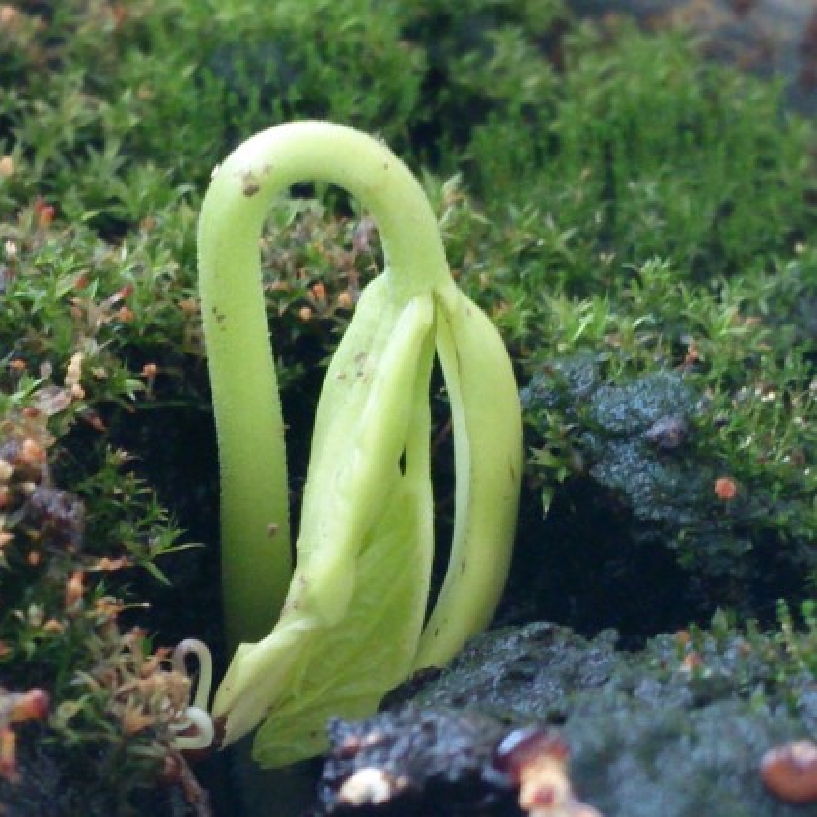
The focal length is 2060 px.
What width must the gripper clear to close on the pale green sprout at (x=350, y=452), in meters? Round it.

0.02 meters

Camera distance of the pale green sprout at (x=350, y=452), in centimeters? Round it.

12 centimeters

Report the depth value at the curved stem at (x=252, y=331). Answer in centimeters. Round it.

12 centimeters

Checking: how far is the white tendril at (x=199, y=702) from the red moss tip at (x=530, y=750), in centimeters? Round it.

2 centimeters

